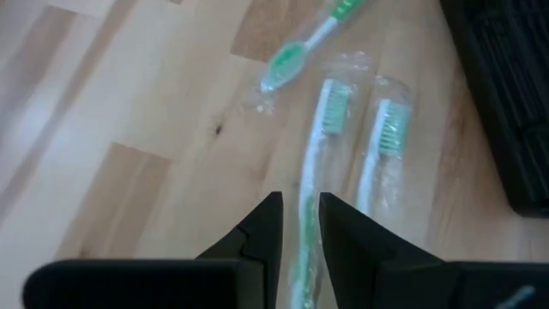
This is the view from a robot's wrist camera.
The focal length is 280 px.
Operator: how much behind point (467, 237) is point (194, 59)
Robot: approx. 33 millimetres
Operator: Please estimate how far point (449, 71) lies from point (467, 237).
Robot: approx. 94 millimetres
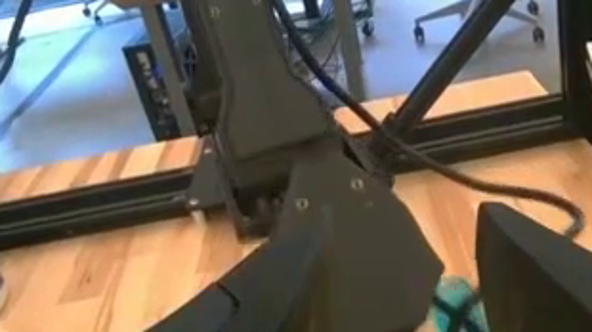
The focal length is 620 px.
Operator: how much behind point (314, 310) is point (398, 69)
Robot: approx. 2719 millimetres
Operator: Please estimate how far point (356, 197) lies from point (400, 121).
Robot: approx. 388 millimetres
